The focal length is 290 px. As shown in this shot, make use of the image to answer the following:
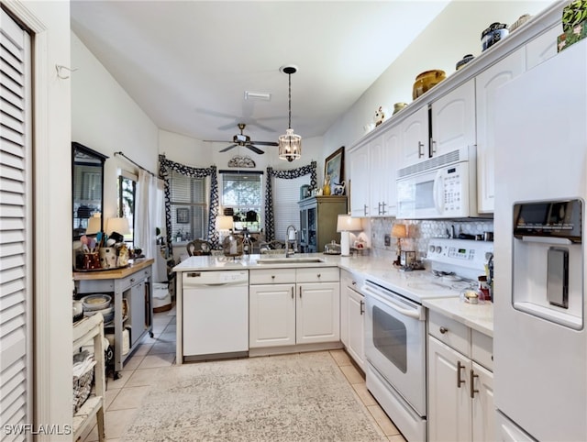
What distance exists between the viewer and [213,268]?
9.32ft

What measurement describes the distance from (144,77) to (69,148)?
2.90m

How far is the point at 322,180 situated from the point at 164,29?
3655 millimetres

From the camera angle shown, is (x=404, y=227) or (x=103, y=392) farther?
(x=404, y=227)

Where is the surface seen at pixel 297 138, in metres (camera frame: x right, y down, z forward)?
(0.05, -0.97, 3.46)

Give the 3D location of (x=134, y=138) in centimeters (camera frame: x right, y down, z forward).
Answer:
(-228, -119, 420)

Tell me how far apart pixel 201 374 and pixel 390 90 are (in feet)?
11.2

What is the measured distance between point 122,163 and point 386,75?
11.1 feet

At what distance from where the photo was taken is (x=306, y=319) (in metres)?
3.02

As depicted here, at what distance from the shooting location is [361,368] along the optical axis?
2539 millimetres

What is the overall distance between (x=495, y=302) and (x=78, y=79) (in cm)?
359

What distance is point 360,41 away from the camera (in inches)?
108

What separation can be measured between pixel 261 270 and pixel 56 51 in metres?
2.28

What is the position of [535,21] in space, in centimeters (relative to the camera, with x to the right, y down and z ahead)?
(104, -86, 126)

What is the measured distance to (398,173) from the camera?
235 cm

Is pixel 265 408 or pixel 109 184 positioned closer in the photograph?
pixel 265 408

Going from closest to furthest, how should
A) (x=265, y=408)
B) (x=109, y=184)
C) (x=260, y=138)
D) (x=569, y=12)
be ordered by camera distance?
(x=569, y=12)
(x=265, y=408)
(x=109, y=184)
(x=260, y=138)

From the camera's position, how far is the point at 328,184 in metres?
4.78

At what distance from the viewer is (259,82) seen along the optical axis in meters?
3.51

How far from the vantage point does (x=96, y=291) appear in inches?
98.3

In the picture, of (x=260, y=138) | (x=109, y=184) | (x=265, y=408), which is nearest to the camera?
(x=265, y=408)

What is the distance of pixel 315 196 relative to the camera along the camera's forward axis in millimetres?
4406
